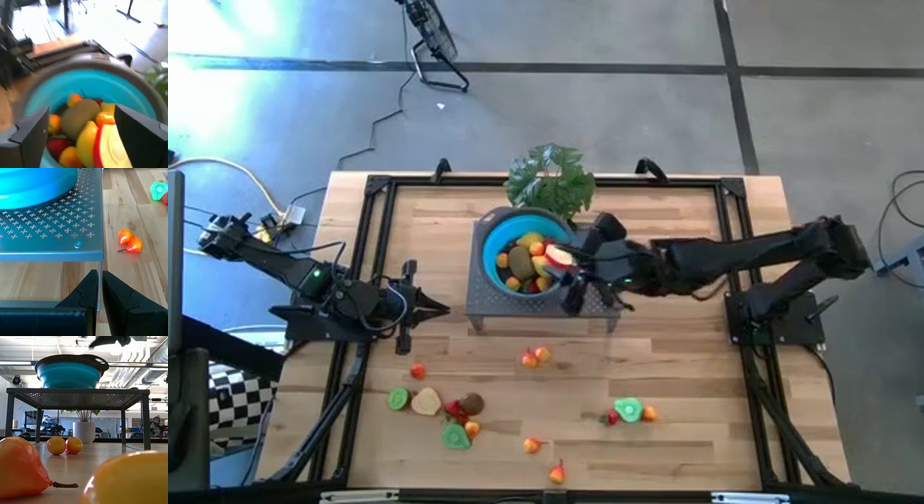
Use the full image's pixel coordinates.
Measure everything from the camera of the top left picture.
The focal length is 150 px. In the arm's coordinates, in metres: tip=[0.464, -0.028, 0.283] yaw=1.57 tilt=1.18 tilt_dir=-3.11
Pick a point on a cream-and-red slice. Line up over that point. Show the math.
Cream-and-red slice: pixel (109, 144)
Where the gripper would land: (85, 162)
Offset right in the image ~ 0.029 m
Offset up in the image ~ 0.013 m
Image right, in the arm's axes = (cos(yaw), sin(yaw)) = (cos(1.57), sin(1.57)) = (0.001, 1.000)
Image up, in the arm's axes = (-sin(yaw), cos(yaw)) = (-1.000, 0.001)
Move = offset right * image right + offset up * image up = 0.029 * (0.001, 1.000) + 0.013 * (-1.000, 0.001) = (-0.013, 0.029) m
New position = tip + move = (0.464, -0.028) + (-0.013, 0.029) = (0.451, 0.001) m
Length of the move = sqrt((-0.013)**2 + 0.029**2) = 0.032 m
Lined up already (within 0.02 m)? 0.032 >= 0.02, so no
